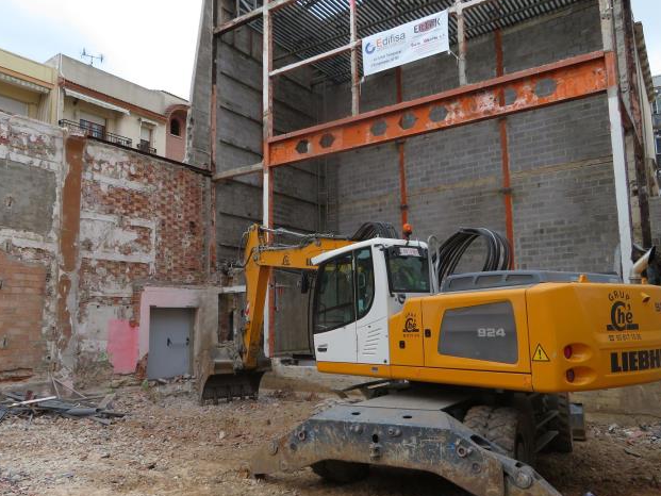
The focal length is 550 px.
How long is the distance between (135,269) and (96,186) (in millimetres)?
1973

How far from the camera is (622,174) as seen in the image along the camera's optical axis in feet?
30.7

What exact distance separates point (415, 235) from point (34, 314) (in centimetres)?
1000

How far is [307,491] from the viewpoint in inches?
214

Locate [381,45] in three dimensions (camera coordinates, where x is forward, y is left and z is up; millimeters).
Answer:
(12429, -1157, 4595)

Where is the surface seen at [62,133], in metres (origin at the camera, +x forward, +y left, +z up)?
(11.18, 5.50, 2.35)

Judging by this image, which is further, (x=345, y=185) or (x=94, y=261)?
(x=345, y=185)

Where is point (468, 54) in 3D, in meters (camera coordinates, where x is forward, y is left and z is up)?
(15.99, -4.03, 5.63)

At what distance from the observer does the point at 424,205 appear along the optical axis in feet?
52.3

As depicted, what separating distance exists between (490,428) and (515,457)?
36cm

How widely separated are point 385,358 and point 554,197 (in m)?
10.0

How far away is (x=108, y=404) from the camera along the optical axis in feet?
32.2

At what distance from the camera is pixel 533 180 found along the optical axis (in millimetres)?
14219

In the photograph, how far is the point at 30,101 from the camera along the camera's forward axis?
24052mm

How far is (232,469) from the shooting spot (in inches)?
239

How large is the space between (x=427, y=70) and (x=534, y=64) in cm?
314

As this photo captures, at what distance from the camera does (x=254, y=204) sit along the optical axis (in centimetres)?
1576

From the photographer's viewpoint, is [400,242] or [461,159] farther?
[461,159]

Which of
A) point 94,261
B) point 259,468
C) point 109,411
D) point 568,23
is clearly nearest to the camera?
point 259,468

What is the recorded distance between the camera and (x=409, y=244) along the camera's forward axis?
5.96 metres

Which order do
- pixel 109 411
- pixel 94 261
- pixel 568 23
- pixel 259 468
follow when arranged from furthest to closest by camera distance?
pixel 568 23, pixel 94 261, pixel 109 411, pixel 259 468

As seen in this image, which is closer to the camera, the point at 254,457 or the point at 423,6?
the point at 254,457

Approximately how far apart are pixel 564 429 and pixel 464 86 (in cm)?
730
